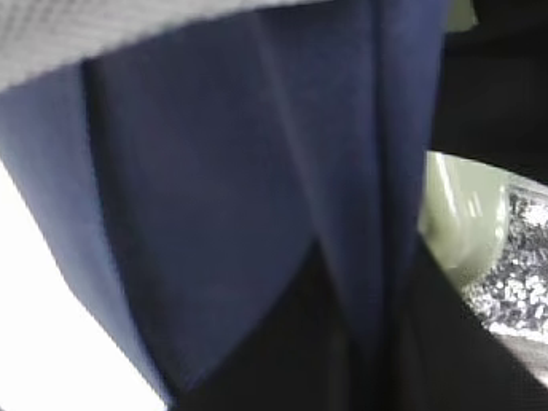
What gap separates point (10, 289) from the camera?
30.8 cm

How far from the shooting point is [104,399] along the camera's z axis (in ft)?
1.084

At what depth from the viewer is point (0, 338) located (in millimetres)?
312

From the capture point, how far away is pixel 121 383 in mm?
331

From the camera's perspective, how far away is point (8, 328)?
1.024ft
